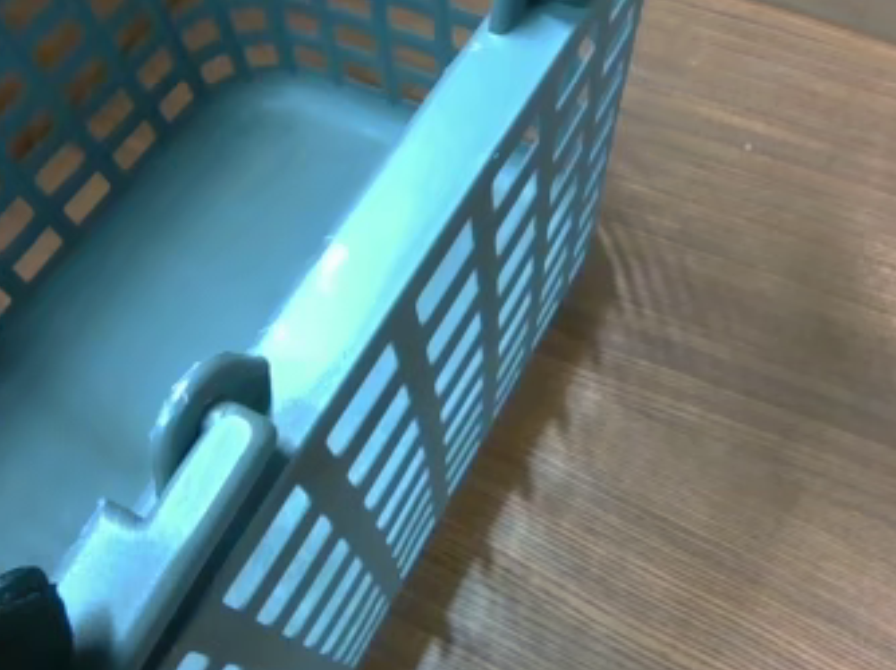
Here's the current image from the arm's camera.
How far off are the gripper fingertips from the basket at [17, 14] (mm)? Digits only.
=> 372
